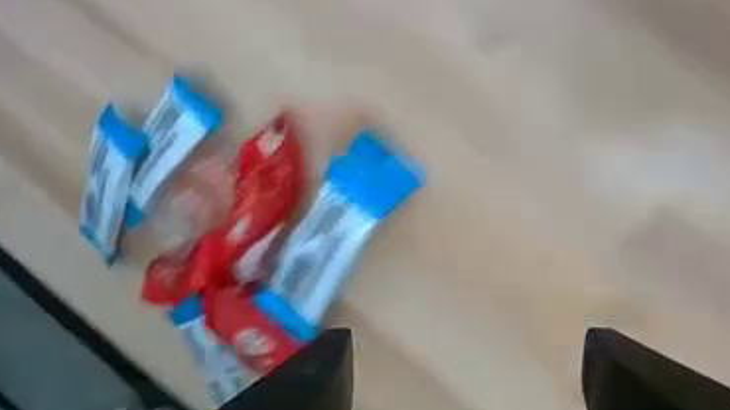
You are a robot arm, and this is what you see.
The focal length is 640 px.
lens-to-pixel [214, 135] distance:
0.322 meters.
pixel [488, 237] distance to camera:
0.270 meters.
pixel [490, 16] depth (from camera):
0.246 meters.
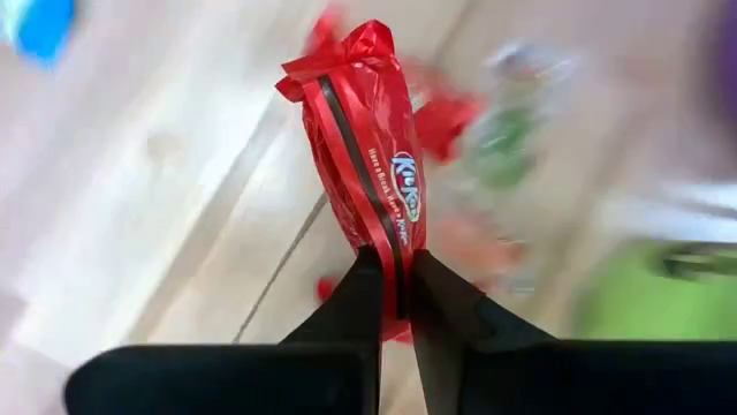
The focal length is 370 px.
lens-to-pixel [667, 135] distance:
0.214 meters.
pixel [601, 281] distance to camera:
0.211 meters.
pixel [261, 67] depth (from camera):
0.179 meters.
